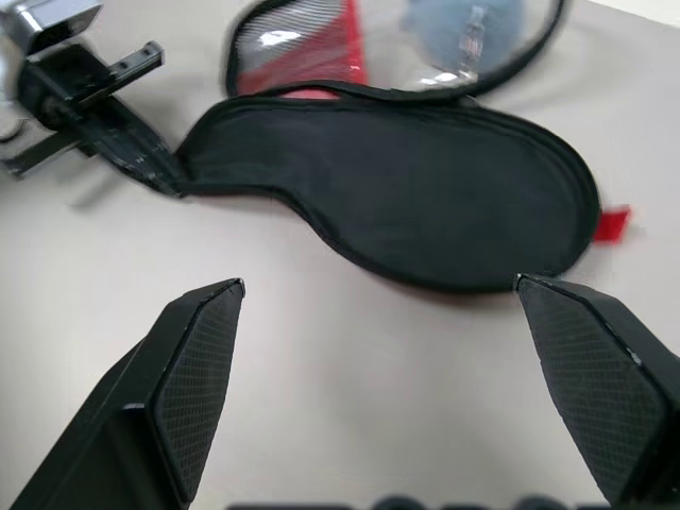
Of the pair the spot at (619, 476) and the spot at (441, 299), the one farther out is the spot at (441, 299).
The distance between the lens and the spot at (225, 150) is 29 centimeters.
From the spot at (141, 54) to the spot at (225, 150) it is 9 centimeters.
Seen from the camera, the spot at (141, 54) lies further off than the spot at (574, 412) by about 20 centimeters.
